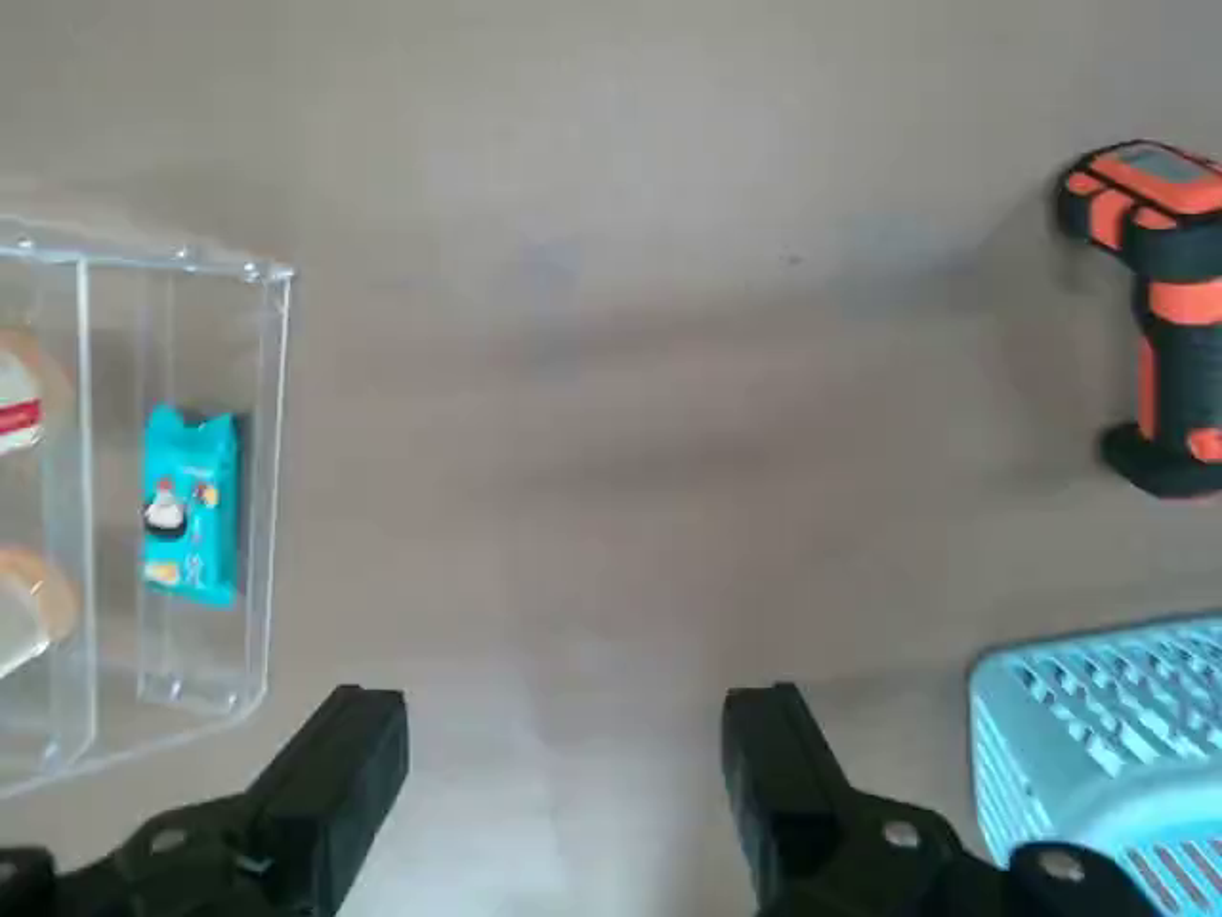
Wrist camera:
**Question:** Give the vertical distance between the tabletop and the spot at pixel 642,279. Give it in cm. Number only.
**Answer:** 0.0

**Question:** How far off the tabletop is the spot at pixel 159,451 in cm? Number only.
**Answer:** 3.4

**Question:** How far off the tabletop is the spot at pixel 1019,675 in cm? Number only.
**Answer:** 4.0

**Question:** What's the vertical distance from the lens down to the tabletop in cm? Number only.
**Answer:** 46.0

